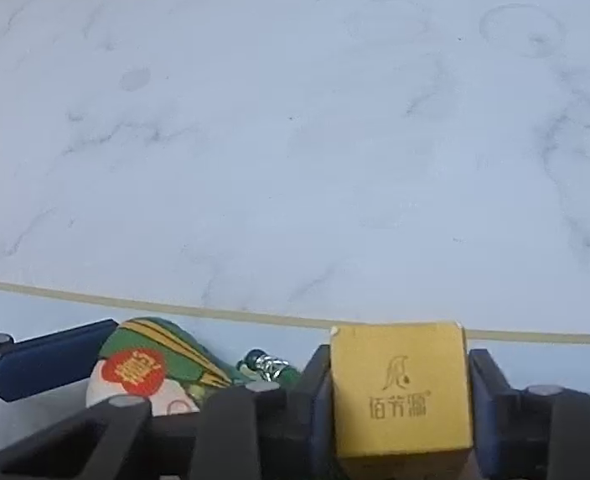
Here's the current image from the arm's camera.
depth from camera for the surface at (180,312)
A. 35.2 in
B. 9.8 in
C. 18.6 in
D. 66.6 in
B.

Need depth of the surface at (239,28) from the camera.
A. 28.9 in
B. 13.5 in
B.

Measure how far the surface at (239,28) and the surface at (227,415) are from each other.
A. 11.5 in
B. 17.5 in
A.

